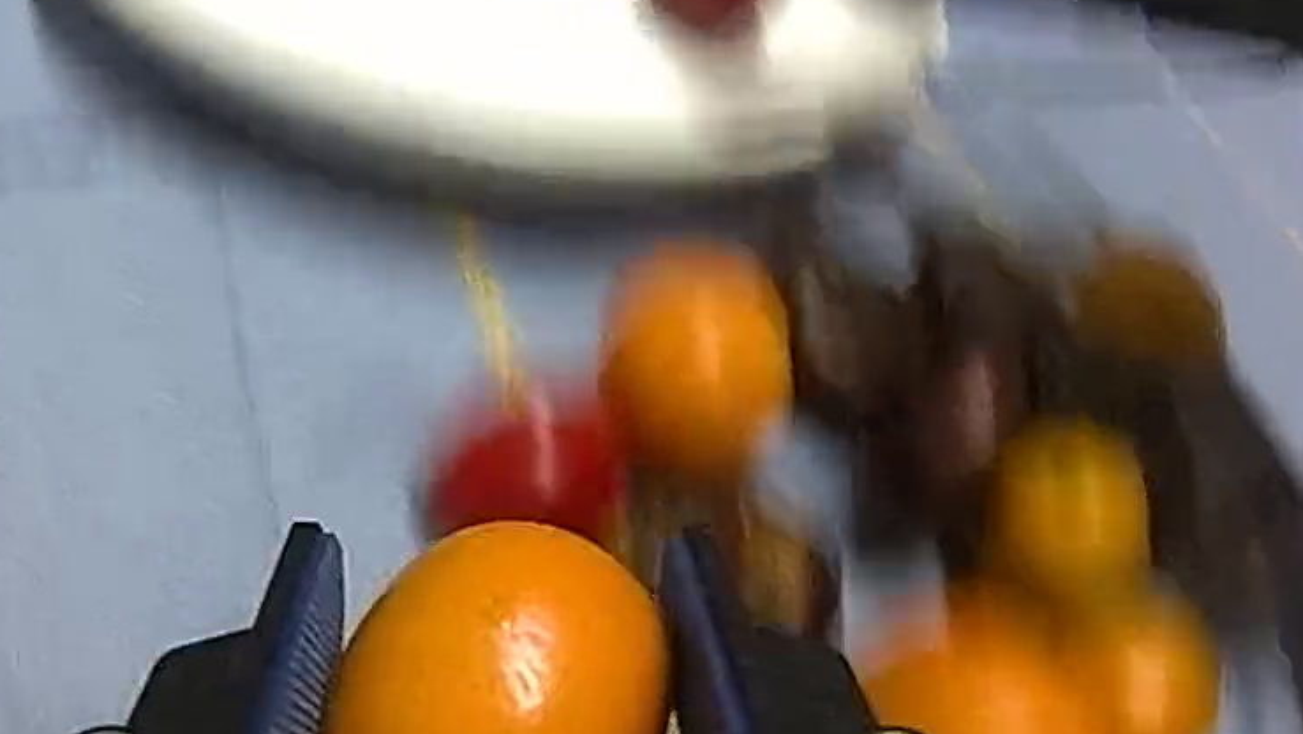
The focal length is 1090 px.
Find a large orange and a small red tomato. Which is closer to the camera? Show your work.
Large orange: pixel (498, 708), depth ≈ 9.7 cm
Small red tomato: pixel (547, 452), depth ≈ 16.9 cm
Depths: 9.7 < 16.9
Closer to the camera: large orange
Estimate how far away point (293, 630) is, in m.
0.10
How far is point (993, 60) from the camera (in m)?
0.34
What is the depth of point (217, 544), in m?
0.17
